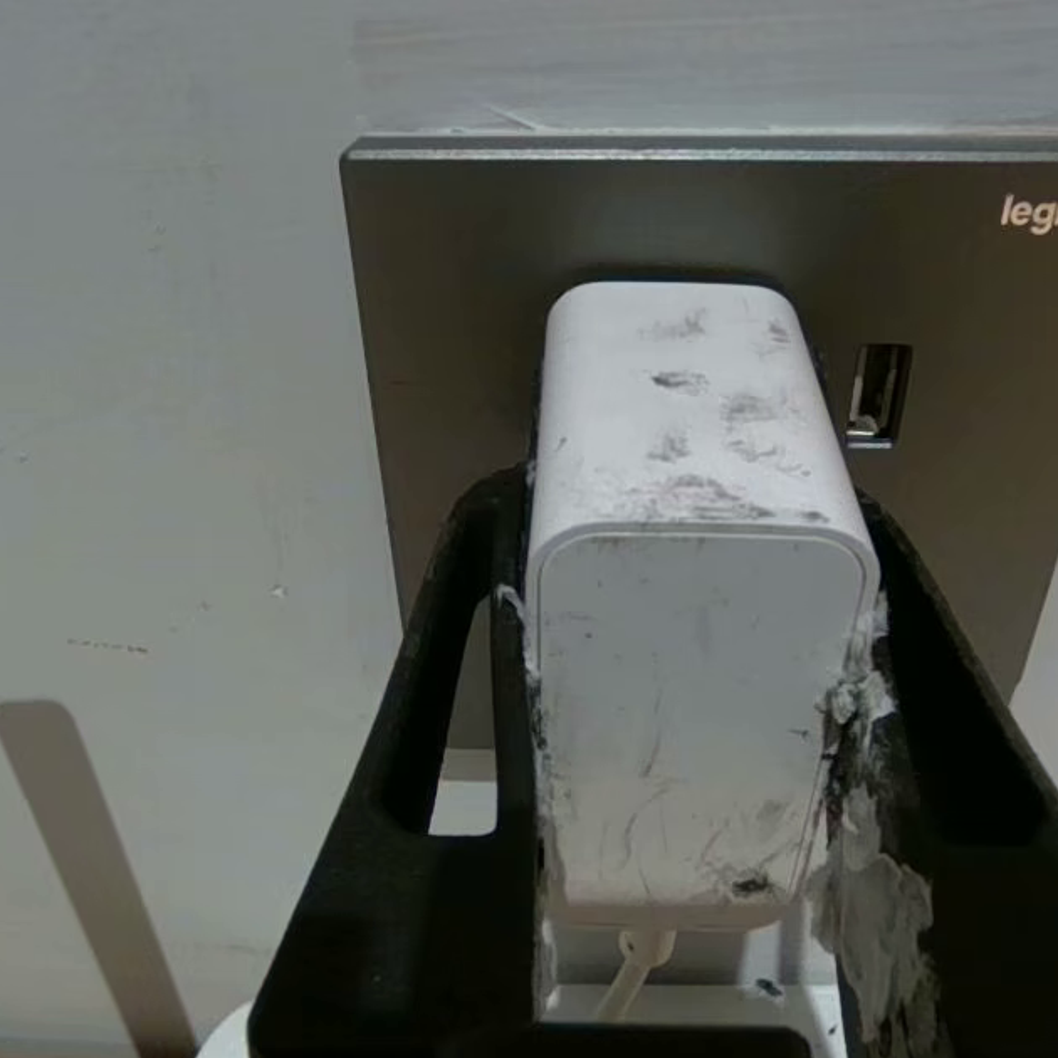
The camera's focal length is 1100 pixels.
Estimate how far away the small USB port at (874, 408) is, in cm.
13.6
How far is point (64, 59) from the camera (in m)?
0.122
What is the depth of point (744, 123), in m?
0.123
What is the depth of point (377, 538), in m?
0.153
